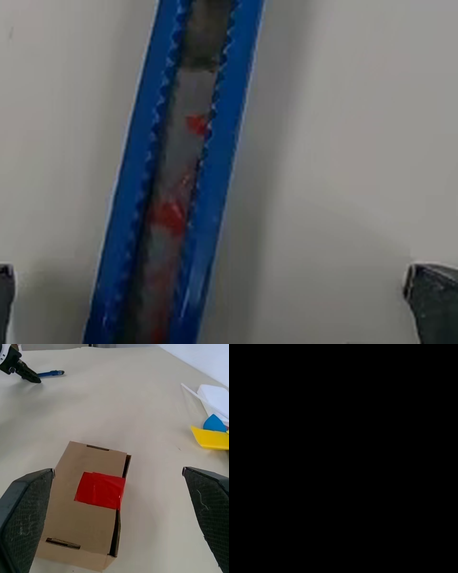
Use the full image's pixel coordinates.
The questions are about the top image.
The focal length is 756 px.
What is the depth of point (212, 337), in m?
0.103
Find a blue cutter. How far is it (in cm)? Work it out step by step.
Pixel: (184, 159)
Opposite edges: (126, 142), (233, 164)
Span in the image = √((233 − 126)² + (164 − 142)²) = 109 px
Actual span ≈ 1.5 cm
Depth = focal length × actual span ÷ span in the image = 756 × 1.5 ÷ 109 = 10.4 cm
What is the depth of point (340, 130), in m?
0.104
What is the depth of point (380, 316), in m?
0.102
